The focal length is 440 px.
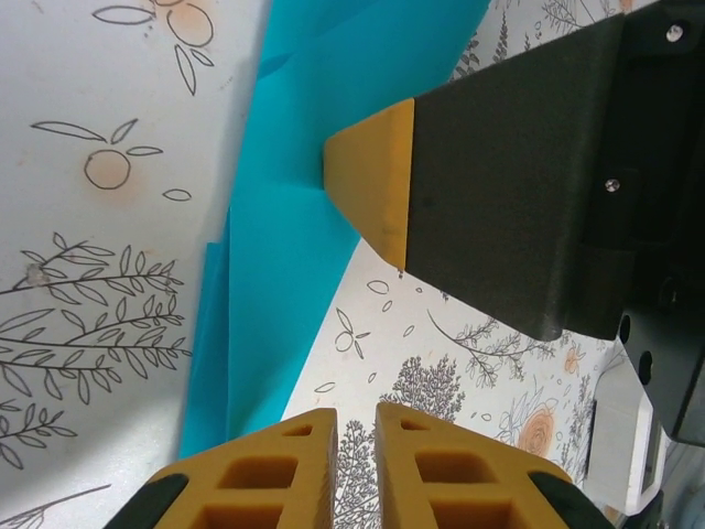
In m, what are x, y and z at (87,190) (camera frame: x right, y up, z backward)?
(-0.052, 0.015, -0.086)

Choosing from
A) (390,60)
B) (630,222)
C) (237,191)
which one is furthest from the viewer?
(390,60)

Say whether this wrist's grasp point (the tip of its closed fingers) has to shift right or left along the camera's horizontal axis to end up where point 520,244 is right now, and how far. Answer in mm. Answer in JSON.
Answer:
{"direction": "right", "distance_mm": 31}

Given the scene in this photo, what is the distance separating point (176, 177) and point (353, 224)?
42 millimetres

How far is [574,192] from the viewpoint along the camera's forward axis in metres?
0.075

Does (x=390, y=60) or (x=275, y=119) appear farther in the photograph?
(x=390, y=60)

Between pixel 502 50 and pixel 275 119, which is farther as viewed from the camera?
pixel 502 50

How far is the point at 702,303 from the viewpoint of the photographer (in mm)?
69

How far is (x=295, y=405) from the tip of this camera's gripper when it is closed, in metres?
0.037

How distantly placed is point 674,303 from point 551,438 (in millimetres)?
204

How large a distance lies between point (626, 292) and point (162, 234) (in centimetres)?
9.6

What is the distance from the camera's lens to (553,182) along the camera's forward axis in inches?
3.00

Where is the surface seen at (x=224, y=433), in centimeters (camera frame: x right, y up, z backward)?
(-3.2, -4.4, -11.1)

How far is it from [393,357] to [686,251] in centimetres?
9.3

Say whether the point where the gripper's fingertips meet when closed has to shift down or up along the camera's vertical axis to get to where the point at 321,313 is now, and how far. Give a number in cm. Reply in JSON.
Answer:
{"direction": "up", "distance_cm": 2.1}

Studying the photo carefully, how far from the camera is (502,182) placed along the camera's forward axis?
0.080 metres

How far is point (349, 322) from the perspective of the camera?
0.136 m

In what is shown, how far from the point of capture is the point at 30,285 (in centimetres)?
8.2

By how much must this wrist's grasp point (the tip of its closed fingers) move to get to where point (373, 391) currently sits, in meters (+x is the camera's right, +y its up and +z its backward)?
(0.007, -0.008, -0.053)

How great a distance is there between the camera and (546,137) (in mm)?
74

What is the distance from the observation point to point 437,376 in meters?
0.168

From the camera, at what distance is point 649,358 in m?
0.078

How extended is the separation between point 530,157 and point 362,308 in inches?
2.96

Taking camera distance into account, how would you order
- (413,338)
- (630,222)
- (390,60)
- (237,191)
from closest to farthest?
(630,222)
(237,191)
(390,60)
(413,338)

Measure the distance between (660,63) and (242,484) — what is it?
0.099 meters

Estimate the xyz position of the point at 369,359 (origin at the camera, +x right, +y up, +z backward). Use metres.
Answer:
(0.007, -0.031, -0.143)

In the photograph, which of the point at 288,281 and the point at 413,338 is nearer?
the point at 288,281
